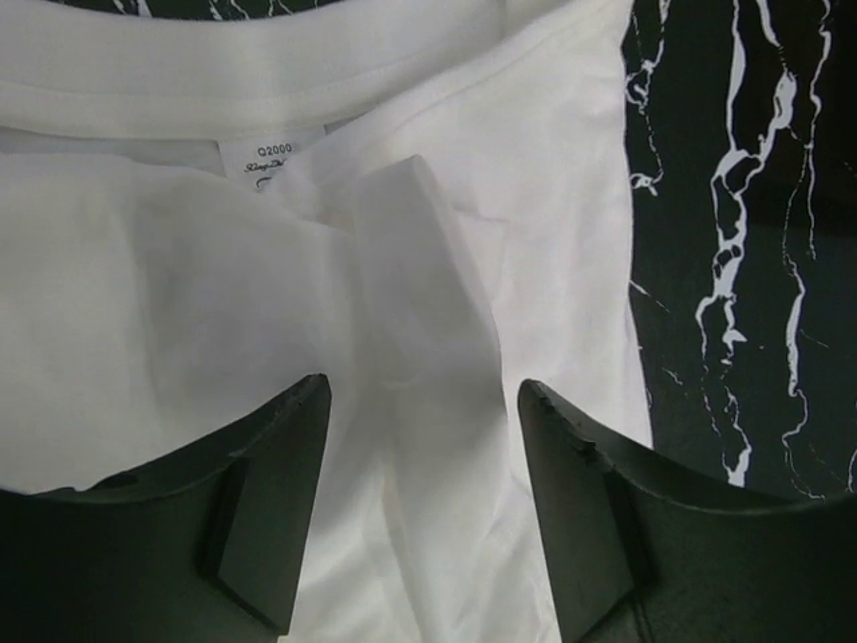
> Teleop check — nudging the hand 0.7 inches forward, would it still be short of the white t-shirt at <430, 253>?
yep
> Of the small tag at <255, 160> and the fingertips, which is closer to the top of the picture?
the small tag at <255, 160>
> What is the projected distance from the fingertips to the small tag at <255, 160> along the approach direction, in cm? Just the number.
4.3
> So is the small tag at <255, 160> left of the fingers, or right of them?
left
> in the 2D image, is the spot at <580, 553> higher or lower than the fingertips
lower
